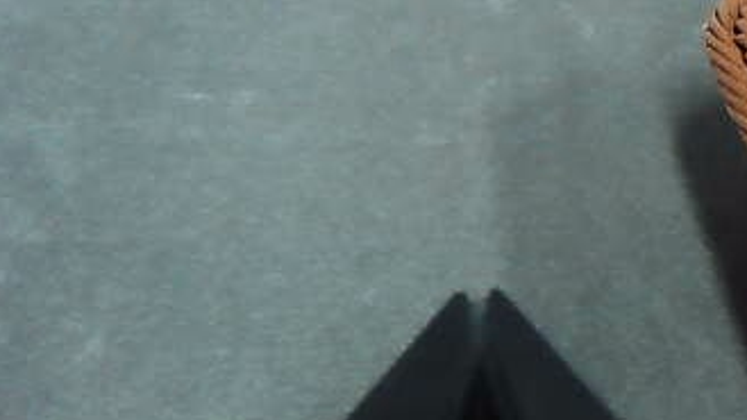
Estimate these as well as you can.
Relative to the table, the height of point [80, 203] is 0.0 inches.
